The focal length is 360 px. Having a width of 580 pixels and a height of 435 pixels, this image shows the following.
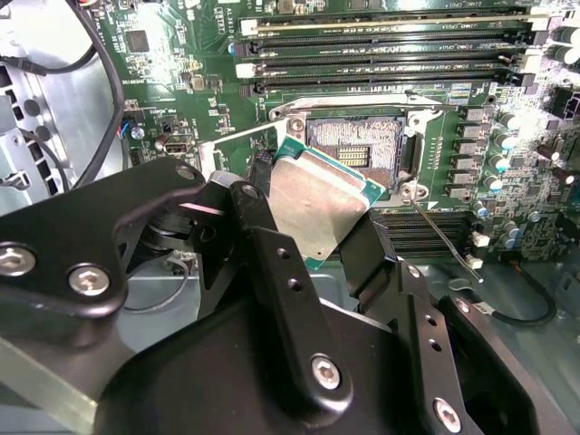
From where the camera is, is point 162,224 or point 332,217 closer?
point 162,224

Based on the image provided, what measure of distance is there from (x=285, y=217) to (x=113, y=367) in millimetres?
98

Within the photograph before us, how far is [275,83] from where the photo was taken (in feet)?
0.668

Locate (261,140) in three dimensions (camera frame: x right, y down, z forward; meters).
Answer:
(-0.017, -0.046, 0.223)

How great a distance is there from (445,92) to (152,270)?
0.241 m

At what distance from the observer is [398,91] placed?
20.4 cm

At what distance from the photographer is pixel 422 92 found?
0.205 meters

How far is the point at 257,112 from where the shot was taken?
215 mm

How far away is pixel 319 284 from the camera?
10.43 inches

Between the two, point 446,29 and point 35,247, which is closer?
point 35,247

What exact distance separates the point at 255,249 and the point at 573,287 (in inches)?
9.34

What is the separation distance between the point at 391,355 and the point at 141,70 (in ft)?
0.648

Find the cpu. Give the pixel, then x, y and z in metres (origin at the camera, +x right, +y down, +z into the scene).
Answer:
(317, 203), at (0.012, -0.005, 0.149)

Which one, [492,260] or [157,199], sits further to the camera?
[492,260]

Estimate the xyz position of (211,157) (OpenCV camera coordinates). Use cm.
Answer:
(-3.9, -2.9, 18.3)

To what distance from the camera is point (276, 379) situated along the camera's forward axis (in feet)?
0.213

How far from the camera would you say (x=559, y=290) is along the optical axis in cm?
23.8

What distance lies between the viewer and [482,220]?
0.794 feet
